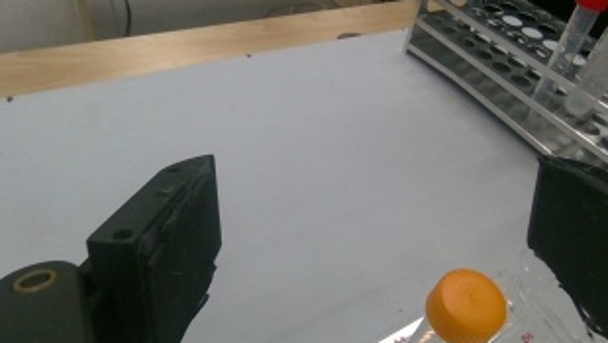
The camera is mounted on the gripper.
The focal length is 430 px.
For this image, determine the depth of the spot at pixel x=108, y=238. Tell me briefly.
The distance between the lens and the spot at pixel x=108, y=238 is 2.6 inches.
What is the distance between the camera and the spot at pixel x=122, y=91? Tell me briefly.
The spot at pixel x=122, y=91 is at a depth of 14.3 inches.
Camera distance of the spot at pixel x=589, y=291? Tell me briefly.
From the viewpoint of this photo, the spot at pixel x=589, y=291 is 3.1 inches away.
